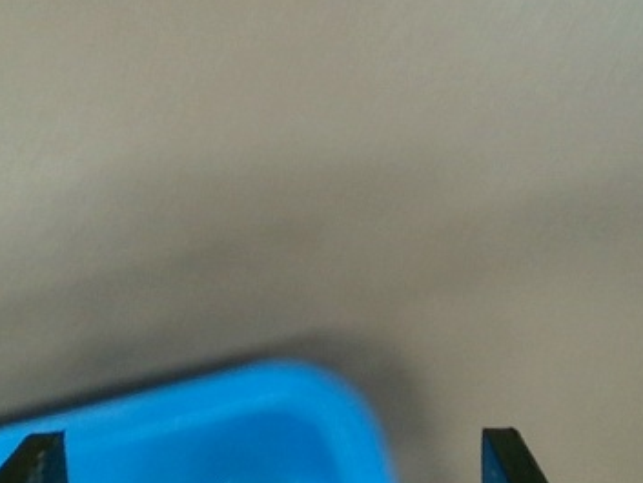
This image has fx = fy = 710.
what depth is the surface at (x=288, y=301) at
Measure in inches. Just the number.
10.8
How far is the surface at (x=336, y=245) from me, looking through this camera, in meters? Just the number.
0.269
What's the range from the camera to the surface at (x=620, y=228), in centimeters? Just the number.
25.7
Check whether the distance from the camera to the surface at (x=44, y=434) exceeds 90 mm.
yes
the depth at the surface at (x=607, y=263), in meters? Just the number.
0.260
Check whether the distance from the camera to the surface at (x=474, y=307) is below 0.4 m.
yes
